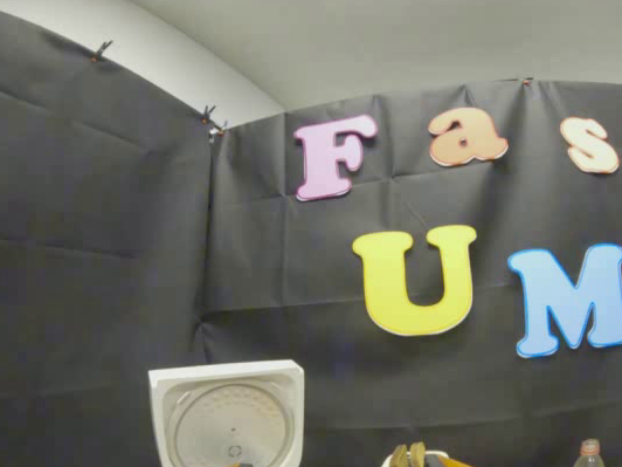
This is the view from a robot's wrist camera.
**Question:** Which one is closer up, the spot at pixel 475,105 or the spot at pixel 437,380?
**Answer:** It's the spot at pixel 437,380.

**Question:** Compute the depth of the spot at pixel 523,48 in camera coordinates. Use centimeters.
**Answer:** Depth: 213.6cm.

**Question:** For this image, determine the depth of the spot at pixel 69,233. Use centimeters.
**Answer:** It's 87.2cm away.

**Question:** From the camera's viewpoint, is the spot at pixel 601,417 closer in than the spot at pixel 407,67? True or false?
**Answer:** True.

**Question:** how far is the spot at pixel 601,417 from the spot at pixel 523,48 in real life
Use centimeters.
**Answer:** Close to 273.2cm.

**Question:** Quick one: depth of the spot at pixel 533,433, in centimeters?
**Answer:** The camera is 68.8cm from the spot at pixel 533,433.

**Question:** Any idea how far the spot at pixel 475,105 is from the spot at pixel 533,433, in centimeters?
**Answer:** Roughly 116.3cm in a straight line.

